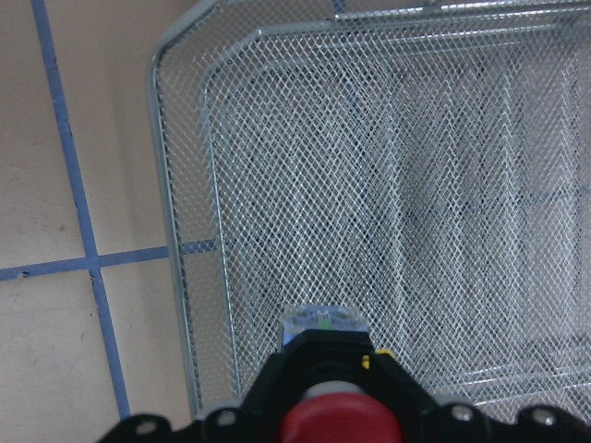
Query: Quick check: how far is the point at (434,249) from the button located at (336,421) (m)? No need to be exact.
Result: 0.25 m.
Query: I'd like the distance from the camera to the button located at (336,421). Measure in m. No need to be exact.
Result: 0.13 m.
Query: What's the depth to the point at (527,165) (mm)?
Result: 345 mm.
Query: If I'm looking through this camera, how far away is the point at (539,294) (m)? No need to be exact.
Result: 0.36 m.
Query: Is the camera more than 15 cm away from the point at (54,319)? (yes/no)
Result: Yes.
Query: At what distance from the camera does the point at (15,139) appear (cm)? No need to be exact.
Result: 35 cm.
